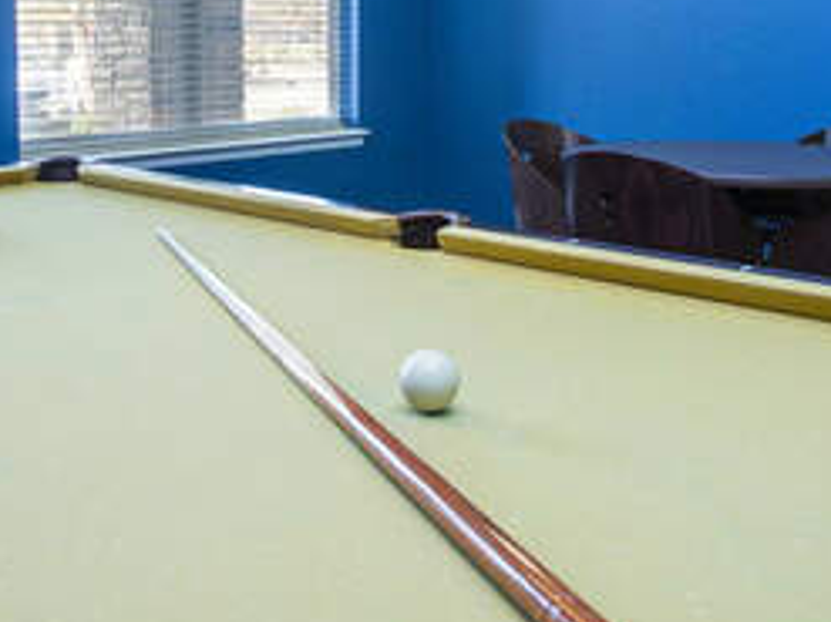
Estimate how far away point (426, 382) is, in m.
1.038
